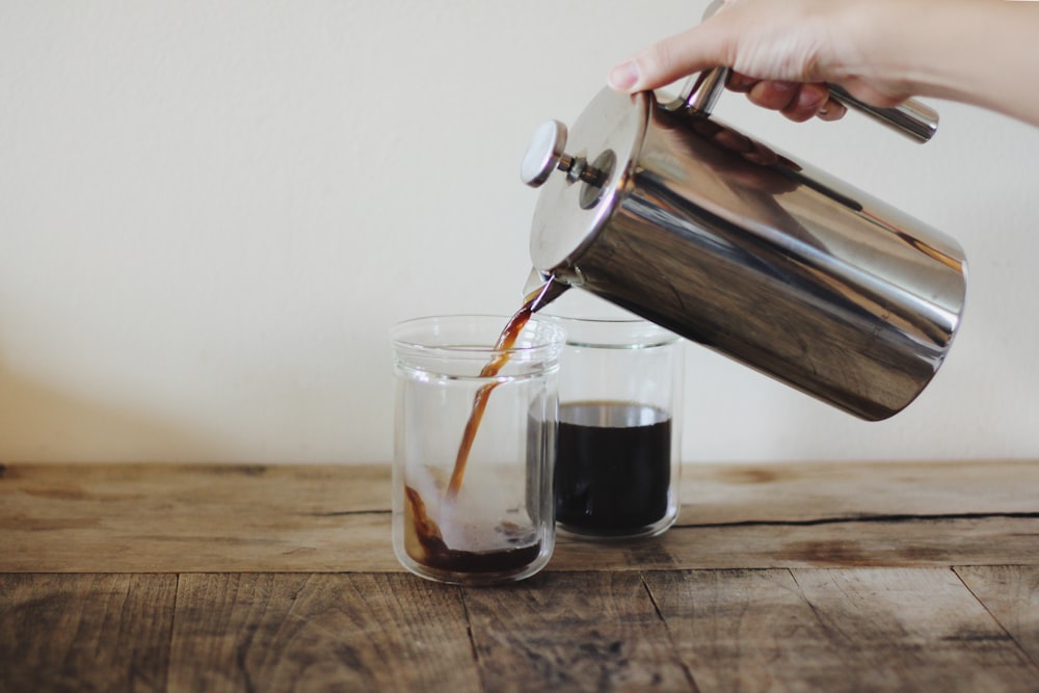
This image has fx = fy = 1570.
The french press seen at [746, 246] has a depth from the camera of 0.643 meters.
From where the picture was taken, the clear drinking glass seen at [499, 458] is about 0.715 meters away.
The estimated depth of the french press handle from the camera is 0.705 meters.
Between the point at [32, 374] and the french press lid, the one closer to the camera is the french press lid.
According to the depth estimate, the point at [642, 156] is 0.624 meters from the camera.
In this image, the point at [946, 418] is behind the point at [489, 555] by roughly 0.200 meters.
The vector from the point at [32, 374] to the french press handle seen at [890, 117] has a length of 0.467 meters.
